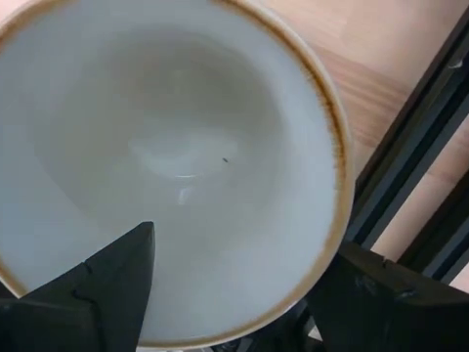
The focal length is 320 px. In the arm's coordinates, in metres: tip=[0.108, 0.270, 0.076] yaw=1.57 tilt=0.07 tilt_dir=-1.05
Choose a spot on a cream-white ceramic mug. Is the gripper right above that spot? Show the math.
Cream-white ceramic mug: pixel (195, 146)
Going straight down, the gripper lands at: (218, 151)
Error right in the picture: about -0.012 m
Error up in the picture: about 0.013 m
Picture right, in the arm's axes = (cos(yaw), sin(yaw)) = (cos(1.57), sin(1.57)) = (0.001, 1.000)
Picture up, in the arm's axes = (-sin(yaw), cos(yaw)) = (-1.000, 0.001)
Move = error right * picture right + error up * picture up = -0.012 * (0.001, 1.000) + 0.013 * (-1.000, 0.001) = (-0.013, -0.012) m
New position = tip + move = (0.108, 0.270) + (-0.013, -0.012) = (0.095, 0.258) m
Length of the move = sqrt((-0.013)^2 + (-0.012)^2) = 0.018 m
Lined up (within 0.02 m)? 0.018 < 0.02, so yes
